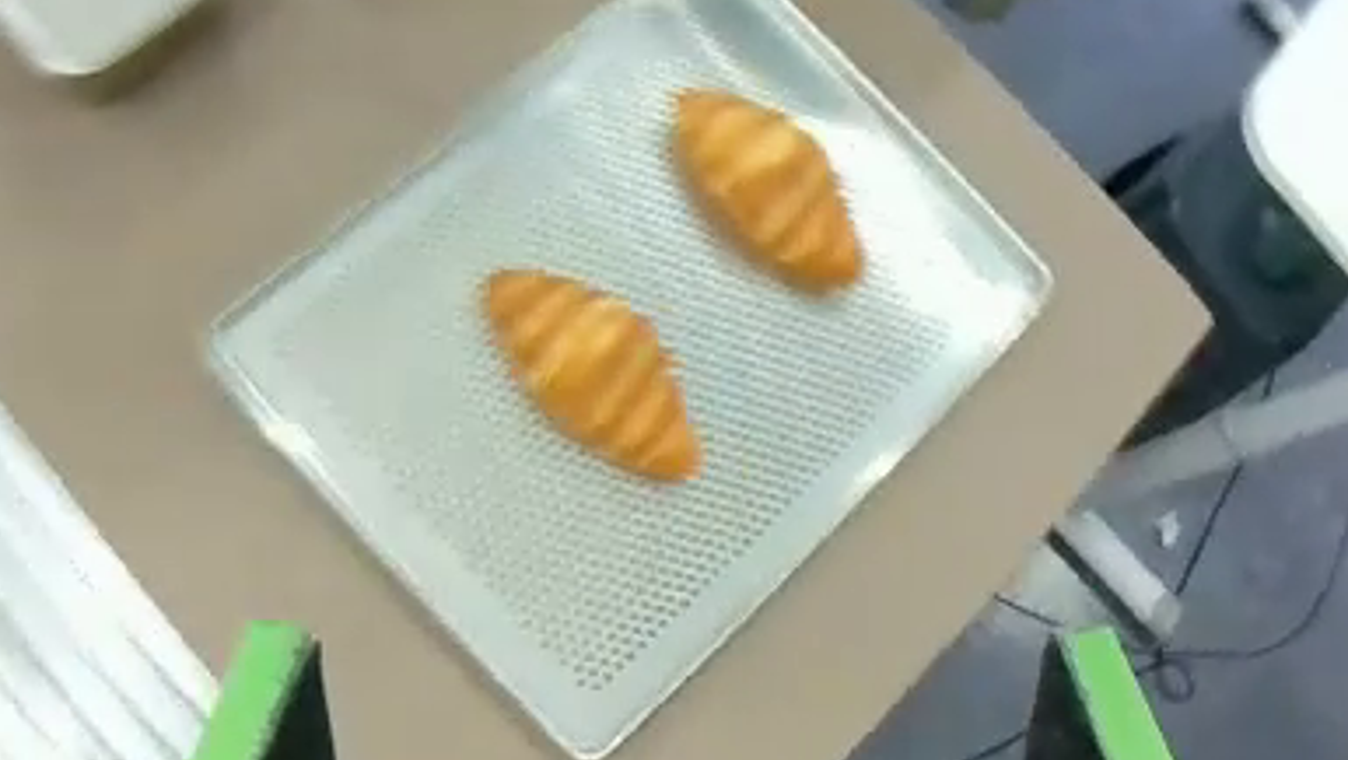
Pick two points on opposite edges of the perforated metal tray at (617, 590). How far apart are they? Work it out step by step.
Actual size ≈ 30.4 cm
Opposite edges: (453, 142), (829, 533)
Apparent size = √((829 − 453)² + (533 − 142)²) = 542 px
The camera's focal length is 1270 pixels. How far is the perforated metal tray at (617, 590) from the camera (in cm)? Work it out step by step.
Distance from the camera = focal length × actual size ÷ apparent size = 1270 × 30.4 ÷ 542 = 71.2 cm
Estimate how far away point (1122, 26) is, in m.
1.971
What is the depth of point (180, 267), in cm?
65.4
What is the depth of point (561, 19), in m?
0.750
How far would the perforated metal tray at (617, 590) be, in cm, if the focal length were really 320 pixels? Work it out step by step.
Distance from the camera = focal length × actual size ÷ apparent size = 320 × 30.4 ÷ 542 = 17.9 cm
